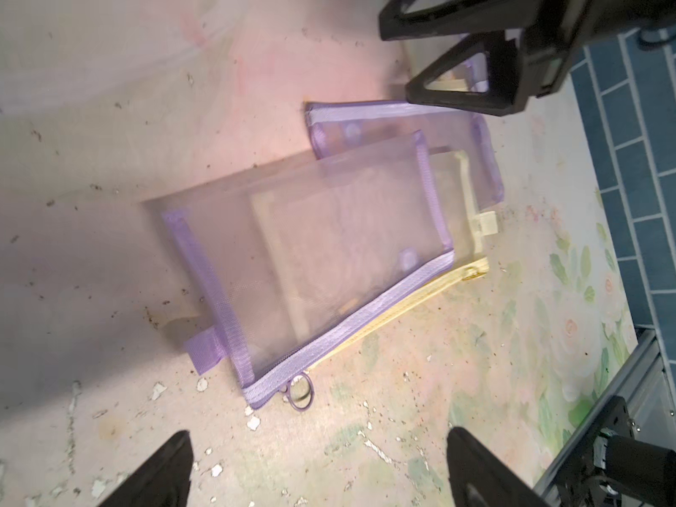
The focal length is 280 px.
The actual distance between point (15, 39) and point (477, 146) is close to 367 mm.
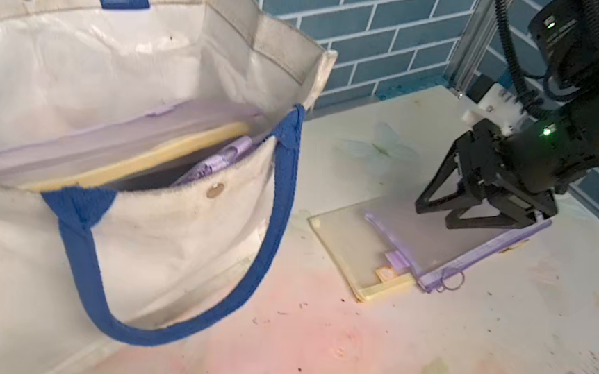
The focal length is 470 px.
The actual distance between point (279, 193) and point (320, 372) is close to 185 mm.
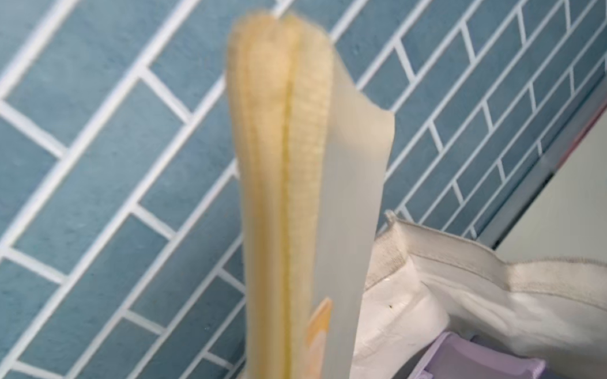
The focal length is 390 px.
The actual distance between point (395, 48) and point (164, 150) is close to 194 mm.
